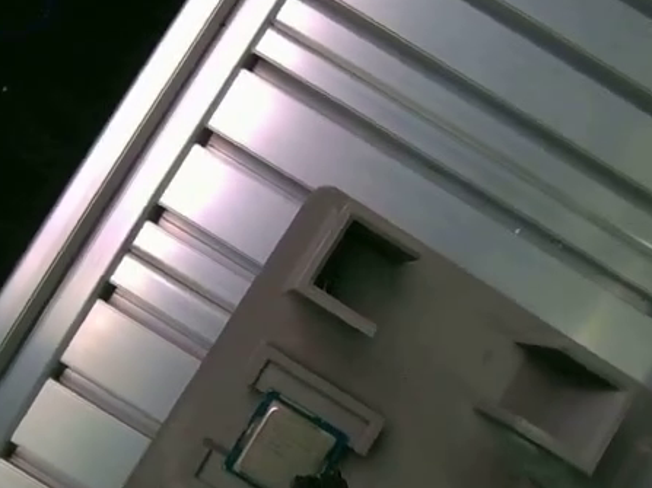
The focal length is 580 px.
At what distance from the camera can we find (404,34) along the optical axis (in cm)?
26.4

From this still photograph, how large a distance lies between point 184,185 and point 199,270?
37mm

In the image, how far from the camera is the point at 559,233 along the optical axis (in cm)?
26.5

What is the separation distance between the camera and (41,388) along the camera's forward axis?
0.776 ft

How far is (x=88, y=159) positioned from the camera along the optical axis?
0.803 ft

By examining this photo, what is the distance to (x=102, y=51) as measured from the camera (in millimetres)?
1090

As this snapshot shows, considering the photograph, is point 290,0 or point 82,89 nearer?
point 290,0

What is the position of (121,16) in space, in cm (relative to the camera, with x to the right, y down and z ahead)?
(-39.5, -44.1, 109.6)

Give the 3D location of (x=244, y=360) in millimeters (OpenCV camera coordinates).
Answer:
(-34, 49, 239)

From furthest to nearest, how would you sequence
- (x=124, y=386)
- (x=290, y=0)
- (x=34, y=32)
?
(x=34, y=32)
(x=290, y=0)
(x=124, y=386)

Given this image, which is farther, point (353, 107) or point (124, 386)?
point (353, 107)

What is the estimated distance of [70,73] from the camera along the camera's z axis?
1.083m

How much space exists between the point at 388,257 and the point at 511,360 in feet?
0.230

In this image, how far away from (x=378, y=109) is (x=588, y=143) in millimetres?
96

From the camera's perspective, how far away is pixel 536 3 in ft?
0.892

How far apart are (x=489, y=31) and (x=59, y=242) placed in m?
0.213

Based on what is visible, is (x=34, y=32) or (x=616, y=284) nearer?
(x=616, y=284)

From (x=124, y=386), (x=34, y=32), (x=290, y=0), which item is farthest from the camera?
(x=34, y=32)

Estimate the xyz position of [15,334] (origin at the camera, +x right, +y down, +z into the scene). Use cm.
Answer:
(-13.3, 3.9, 23.7)

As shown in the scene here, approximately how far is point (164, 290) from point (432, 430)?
0.129m

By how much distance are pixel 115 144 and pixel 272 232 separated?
0.256 ft

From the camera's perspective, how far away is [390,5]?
0.868ft

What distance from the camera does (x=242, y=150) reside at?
9.99 inches
